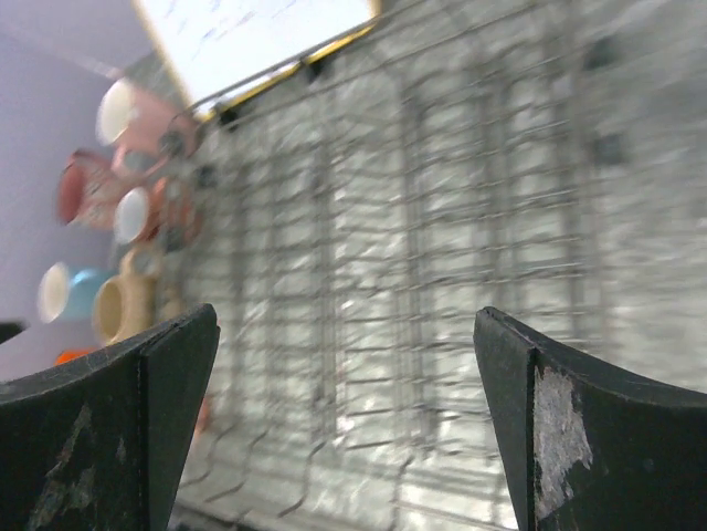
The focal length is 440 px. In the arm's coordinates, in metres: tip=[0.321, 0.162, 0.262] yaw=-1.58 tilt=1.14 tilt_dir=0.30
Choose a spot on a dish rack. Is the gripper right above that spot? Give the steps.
Dish rack: at (415, 183)
Going straight down, the gripper lands at: (527, 324)
Error right in the image ≈ -0.097 m
Error up in the image ≈ 0.139 m
Image right, in the arm's axes = (cos(yaw), sin(yaw)) = (cos(-1.58), sin(-1.58)) = (-0.009, -1.000)
Image up, in the arm's axes = (-sin(yaw), cos(yaw)) = (1.000, -0.009)
Move = error right × image right + error up × image up = -0.097 × (-0.009, -1.000) + 0.139 × (1.000, -0.009) = (0.140, 0.096) m
New position = tip + move = (0.321, 0.162) + (0.140, 0.096) = (0.461, 0.258) m
Distance to move = √(0.140² + 0.096²) = 0.170 m
Lined up (within 0.02 m)? 0.170 ≥ 0.02, so no
